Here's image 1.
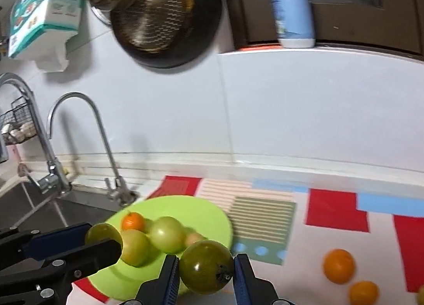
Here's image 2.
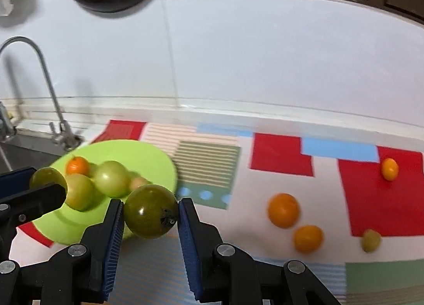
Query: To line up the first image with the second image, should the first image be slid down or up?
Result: up
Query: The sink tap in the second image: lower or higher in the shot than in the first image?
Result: higher
